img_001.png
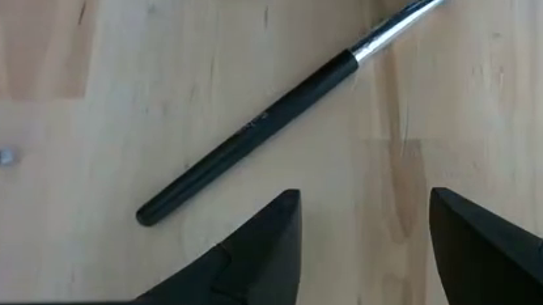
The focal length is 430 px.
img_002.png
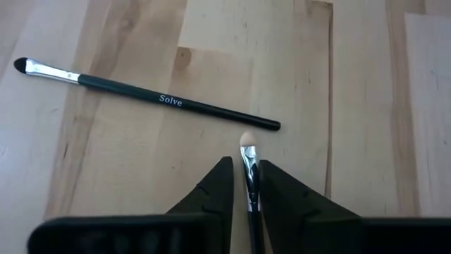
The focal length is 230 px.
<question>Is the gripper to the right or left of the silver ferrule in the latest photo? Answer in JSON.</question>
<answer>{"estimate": "right"}</answer>
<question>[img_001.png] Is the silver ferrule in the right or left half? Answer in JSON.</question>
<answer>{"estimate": "right"}</answer>
